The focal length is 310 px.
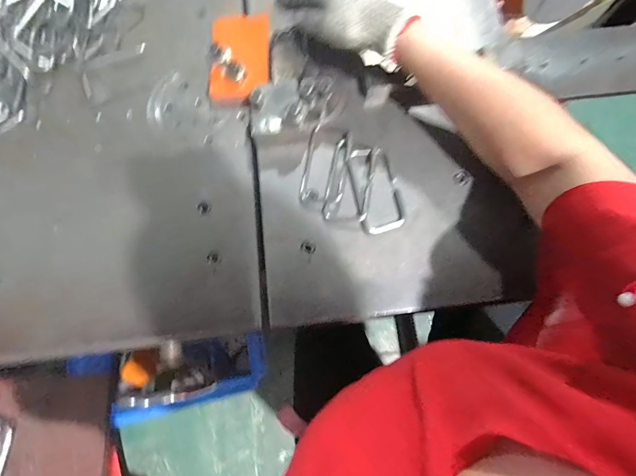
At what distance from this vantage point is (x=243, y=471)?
40.67 inches

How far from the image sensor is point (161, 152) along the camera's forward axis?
0.396m

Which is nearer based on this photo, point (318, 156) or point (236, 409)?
point (318, 156)

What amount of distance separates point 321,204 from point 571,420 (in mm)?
280

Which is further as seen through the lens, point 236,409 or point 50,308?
point 236,409

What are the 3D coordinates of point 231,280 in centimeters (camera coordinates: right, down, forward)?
(-9.6, 4.7, 34.7)

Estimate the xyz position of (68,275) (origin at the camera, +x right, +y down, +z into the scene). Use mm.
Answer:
(-290, 44, 364)

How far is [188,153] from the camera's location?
0.396 meters

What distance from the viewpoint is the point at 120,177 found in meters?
0.387

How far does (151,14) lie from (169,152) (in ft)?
0.775

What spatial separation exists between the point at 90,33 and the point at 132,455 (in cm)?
123.5

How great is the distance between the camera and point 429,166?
0.375m

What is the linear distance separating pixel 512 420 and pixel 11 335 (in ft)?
1.637

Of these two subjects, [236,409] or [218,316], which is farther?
[236,409]

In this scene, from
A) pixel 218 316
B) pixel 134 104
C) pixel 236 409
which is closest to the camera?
pixel 218 316

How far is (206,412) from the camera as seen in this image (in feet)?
3.507

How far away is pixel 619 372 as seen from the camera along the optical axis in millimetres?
208

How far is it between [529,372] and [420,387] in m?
0.087

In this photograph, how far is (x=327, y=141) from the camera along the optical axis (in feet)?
1.278

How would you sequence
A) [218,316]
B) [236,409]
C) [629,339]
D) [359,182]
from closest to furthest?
[629,339], [218,316], [359,182], [236,409]

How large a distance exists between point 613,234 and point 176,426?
1264 mm

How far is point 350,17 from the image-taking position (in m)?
0.342

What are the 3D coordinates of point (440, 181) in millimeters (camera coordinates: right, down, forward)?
(147, -68, 373)
